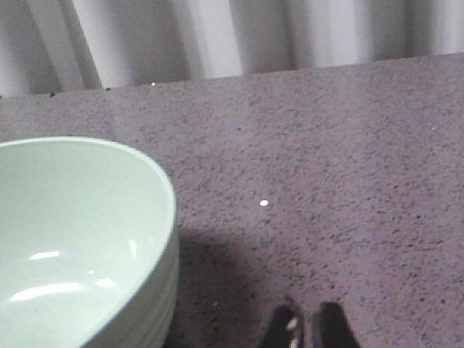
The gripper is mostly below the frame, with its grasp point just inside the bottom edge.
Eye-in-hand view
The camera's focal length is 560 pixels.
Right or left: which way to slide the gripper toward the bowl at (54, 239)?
Looks like left.
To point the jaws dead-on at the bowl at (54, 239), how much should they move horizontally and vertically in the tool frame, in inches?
Shift 5.8 inches to the left and 3.0 inches down.
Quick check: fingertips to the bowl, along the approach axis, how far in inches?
8.3 inches ahead.
